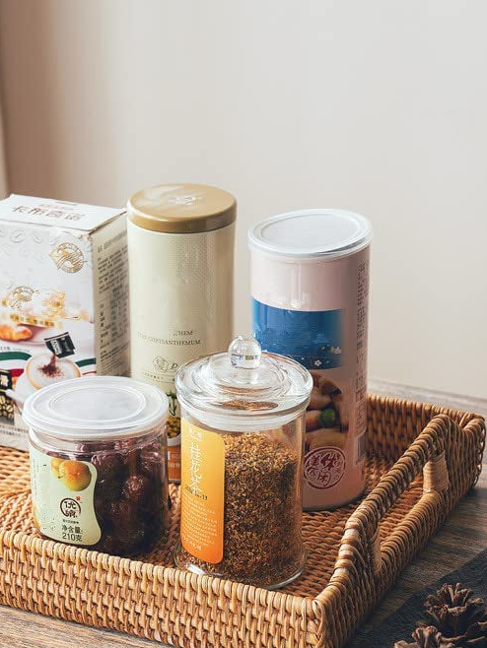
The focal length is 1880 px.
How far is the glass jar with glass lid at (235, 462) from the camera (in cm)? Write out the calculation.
Edges: (246, 338), (234, 581)
Real size ≈ 14.0 cm
Size in pixels = √((246 - 234)² + (581 - 338)²) = 243 px
Distance = focal length · real size / size in pixels = 1880 · 14.0 / 243 = 108.3 cm
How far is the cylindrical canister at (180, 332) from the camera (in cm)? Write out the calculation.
Edges: (177, 184), (177, 481)
Real size ≈ 18.6 cm
Size in pixels = 481 - 184 = 297 px
Distance = focal length · real size / size in pixels = 1880 · 18.6 / 297 = 117.7 cm
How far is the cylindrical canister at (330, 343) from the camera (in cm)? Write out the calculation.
Edges: (311, 210), (311, 509)
Real size ≈ 18.2 cm
Size in pixels = 509 - 210 = 299 px
Distance = focal length · real size / size in pixels = 1880 · 18.2 / 299 = 114.4 cm
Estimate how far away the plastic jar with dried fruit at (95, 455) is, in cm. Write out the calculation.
Edges: (97, 376), (98, 551)
Real size ≈ 10.5 cm
Size in pixels = √((98 - 97)² + (551 - 376)²) = 175 px
Distance = focal length · real size / size in pixels = 1880 · 10.5 / 175 = 112.8 cm
